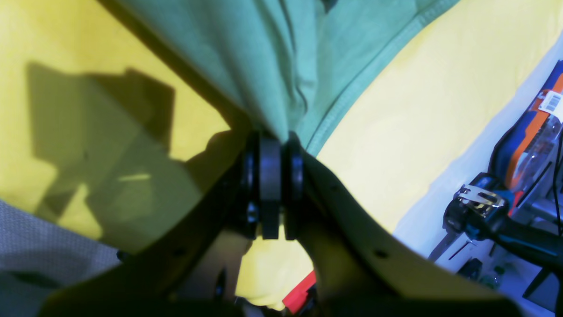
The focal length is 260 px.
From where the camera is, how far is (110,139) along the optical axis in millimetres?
96

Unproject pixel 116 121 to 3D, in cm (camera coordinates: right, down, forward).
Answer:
(-6.2, -1.4, 9.5)

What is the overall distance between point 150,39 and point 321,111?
0.269 feet

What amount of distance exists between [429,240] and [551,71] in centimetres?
27.2

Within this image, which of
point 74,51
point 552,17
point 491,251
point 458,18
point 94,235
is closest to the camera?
point 74,51

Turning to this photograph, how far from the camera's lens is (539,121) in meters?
0.315

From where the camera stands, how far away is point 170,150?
0.363 ft

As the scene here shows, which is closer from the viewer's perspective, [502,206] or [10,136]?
[10,136]

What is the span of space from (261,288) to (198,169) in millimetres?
120

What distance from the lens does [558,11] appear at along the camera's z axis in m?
0.267

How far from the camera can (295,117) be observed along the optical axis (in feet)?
0.406

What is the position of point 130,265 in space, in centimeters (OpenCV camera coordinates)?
(-3.2, 2.2, 5.3)

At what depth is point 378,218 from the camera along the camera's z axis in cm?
24.5

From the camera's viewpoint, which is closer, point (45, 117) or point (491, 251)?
point (45, 117)

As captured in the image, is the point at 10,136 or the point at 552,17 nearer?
the point at 10,136

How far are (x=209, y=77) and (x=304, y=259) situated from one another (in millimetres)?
168

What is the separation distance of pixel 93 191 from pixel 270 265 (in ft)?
0.415

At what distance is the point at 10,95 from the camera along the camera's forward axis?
75 millimetres

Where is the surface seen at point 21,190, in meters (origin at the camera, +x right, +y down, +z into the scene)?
(-0.092, 0.011, 0.087)

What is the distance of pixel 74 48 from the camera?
79 mm

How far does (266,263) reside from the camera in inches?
7.17

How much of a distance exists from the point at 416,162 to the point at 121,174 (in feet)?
0.765

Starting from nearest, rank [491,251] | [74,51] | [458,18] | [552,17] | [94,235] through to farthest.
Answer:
[74,51]
[94,235]
[458,18]
[552,17]
[491,251]
